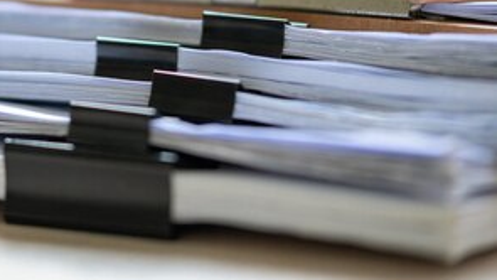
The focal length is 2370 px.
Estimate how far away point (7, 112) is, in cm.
58.7
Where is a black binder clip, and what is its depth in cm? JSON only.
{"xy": [88, 188], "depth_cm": 57.3}
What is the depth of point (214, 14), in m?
0.60
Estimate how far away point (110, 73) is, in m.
0.59
